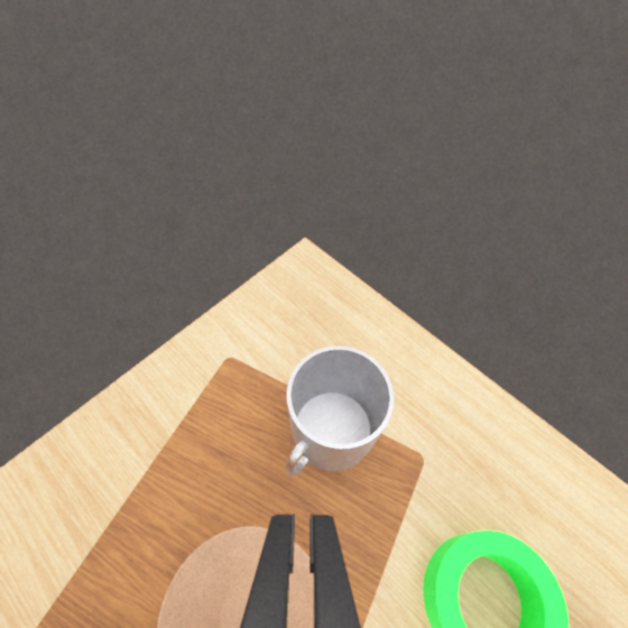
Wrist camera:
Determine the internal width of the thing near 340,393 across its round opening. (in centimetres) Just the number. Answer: 9.3
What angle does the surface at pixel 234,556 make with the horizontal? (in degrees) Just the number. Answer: 43
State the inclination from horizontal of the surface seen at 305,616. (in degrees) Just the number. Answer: 43
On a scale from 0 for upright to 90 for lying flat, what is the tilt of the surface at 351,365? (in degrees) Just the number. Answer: 0
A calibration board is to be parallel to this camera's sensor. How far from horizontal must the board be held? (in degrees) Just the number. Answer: 31
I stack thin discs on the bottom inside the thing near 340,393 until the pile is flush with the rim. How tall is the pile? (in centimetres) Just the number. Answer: 11.6
